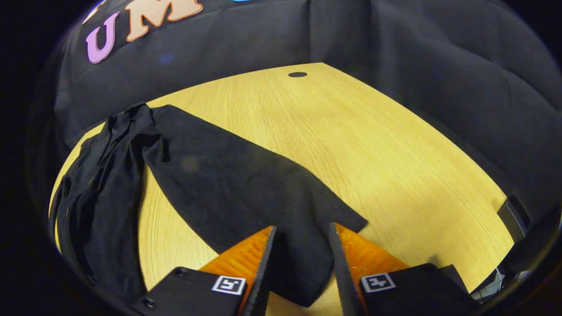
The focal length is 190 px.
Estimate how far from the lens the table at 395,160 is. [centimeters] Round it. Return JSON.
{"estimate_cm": 21}
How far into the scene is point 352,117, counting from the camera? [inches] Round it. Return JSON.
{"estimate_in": 11}
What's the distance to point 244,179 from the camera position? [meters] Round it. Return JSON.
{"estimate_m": 0.21}
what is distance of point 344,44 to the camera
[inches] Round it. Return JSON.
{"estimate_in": 24}
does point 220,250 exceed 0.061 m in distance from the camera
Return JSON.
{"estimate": true}
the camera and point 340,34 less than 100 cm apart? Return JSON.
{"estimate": true}
